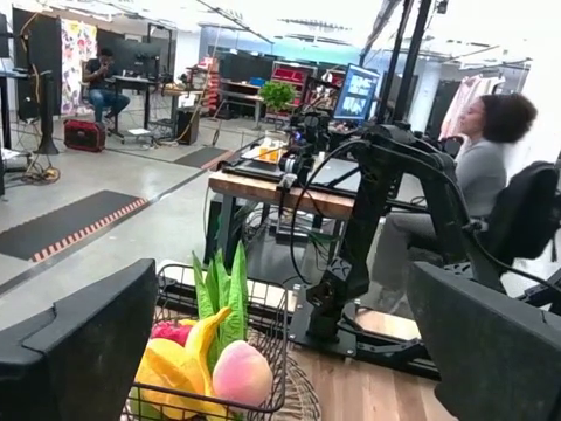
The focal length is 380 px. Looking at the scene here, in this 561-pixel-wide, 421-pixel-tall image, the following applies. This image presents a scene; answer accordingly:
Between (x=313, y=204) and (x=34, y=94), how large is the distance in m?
3.67

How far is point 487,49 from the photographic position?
14.767 ft

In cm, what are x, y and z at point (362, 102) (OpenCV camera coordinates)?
(61.2, -81.0, 288.5)

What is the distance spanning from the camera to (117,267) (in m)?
2.33

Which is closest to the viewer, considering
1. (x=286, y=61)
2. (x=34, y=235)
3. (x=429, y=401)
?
(x=429, y=401)

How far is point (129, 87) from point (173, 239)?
10.844 feet

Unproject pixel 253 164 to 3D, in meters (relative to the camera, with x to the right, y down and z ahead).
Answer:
(-0.145, -0.237, 1.951)

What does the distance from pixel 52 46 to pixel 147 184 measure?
185.5 cm

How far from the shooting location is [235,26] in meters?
5.10

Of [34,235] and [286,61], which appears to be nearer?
[34,235]

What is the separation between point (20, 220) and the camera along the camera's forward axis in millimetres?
2680

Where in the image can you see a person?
[489, 152]

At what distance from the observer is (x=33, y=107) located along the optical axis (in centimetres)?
385.4

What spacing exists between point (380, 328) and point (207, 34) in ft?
17.57

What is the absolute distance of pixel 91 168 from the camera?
13.165ft

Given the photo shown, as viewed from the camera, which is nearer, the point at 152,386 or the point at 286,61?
the point at 152,386

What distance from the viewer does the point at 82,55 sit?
15.962 feet

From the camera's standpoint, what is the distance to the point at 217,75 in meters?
5.31
